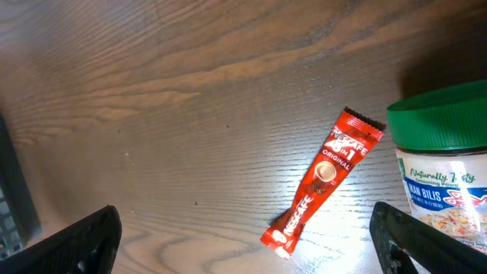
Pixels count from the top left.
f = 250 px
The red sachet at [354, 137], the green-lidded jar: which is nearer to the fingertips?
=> The green-lidded jar.
